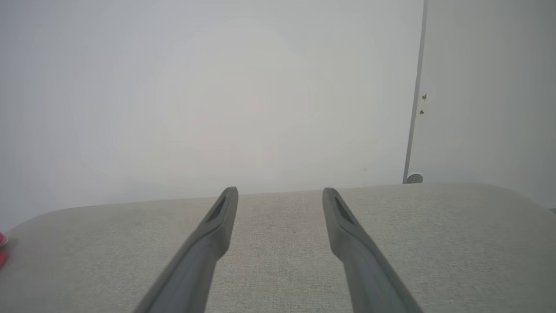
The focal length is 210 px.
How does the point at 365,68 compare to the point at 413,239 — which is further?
the point at 365,68

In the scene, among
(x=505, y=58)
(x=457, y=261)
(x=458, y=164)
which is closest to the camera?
(x=457, y=261)

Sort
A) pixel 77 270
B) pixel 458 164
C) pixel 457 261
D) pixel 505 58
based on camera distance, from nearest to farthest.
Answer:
pixel 457 261 < pixel 77 270 < pixel 505 58 < pixel 458 164

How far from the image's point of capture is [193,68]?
0.493 m

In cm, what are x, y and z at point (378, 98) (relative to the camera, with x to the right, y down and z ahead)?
(23.2, -13.2, 48.7)

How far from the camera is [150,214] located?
1.384 ft

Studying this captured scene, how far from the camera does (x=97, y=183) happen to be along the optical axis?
0.658 meters

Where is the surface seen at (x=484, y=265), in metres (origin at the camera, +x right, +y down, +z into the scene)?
(0.230, 0.120, 0.224)

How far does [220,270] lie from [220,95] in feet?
1.265

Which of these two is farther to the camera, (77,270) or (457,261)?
(77,270)

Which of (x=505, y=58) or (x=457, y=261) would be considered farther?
(x=505, y=58)

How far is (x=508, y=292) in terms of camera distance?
195 millimetres

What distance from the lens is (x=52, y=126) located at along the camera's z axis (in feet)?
1.932

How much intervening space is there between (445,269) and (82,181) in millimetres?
917

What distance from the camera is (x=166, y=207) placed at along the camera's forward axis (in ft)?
1.446

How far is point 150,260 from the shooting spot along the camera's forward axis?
0.299 m

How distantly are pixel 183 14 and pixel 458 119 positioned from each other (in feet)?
2.287

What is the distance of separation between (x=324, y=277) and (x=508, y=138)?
2.146ft

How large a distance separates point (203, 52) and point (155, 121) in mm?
223

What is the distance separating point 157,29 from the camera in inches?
18.27

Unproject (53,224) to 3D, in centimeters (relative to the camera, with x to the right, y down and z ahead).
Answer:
(-49.1, 14.8, 44.6)

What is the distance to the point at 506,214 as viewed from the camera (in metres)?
0.290

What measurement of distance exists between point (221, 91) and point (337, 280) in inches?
17.63
